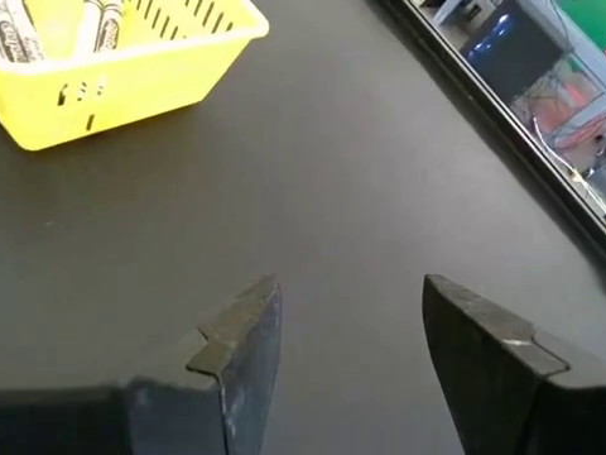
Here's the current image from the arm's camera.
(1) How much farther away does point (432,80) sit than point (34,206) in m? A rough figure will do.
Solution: Approximately 0.21 metres.
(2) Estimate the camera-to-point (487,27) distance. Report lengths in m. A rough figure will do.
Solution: Approximately 2.52 metres.
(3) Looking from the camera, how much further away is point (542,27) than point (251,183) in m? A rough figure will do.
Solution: Approximately 2.15 metres.
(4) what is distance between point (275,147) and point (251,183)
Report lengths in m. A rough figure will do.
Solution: Approximately 0.03 metres.
